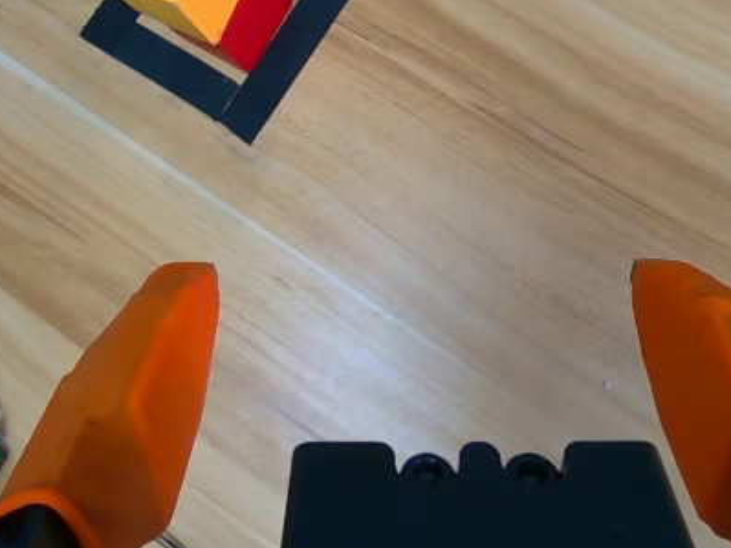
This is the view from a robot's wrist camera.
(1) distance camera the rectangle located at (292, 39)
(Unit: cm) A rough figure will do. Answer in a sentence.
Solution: The rectangle located at (292, 39) sits 32 cm from the camera.
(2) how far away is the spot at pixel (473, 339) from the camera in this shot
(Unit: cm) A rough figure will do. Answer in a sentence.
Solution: The z-distance from the camera to the spot at pixel (473, 339) is 31 cm.
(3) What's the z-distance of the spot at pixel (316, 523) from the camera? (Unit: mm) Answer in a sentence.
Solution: Relative to the camera, the spot at pixel (316, 523) sits at a depth of 75 mm.
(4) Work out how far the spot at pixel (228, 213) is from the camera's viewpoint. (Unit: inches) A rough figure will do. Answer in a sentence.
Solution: The distance between the lens and the spot at pixel (228, 213) is 13 in.
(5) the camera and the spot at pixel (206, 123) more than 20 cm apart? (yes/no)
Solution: yes
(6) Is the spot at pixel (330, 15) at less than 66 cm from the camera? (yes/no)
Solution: yes
